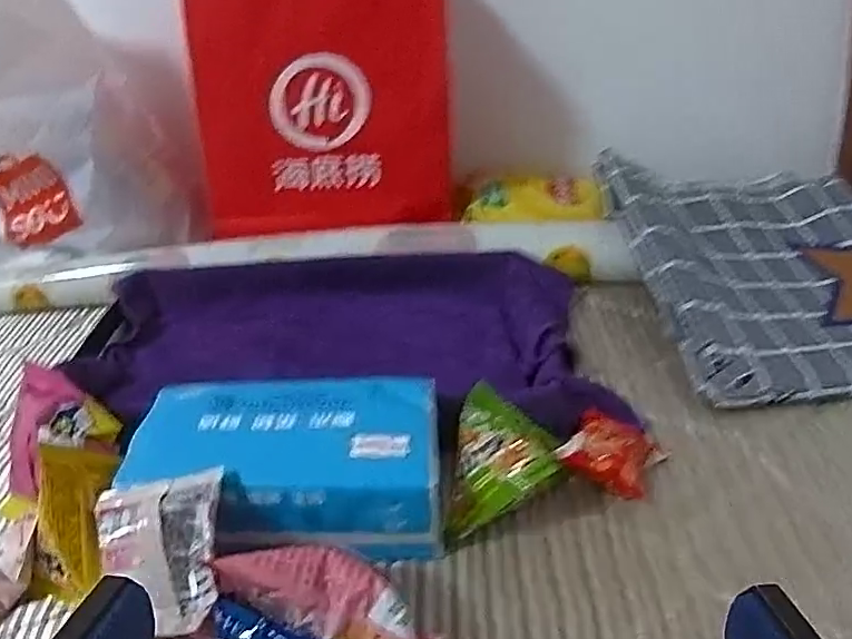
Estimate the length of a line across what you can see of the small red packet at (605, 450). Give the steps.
Real span ~ 4.3 cm
Edge pixels: (574, 435), (645, 470)
Apparent span = sqrt((645 - 574)**2 + (470 - 435)**2) = 79 px
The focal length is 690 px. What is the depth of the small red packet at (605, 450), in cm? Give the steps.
Distance from the camera = focal length * real span / apparent span = 690 * 4.3 / 79 = 37.6 cm
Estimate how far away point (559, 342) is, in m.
0.418
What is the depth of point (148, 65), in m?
0.599
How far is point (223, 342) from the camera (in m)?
0.505
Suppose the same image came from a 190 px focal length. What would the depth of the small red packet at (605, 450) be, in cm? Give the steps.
Distance from the camera = focal length * real span / apparent span = 190 * 4.3 / 79 = 10.3 cm
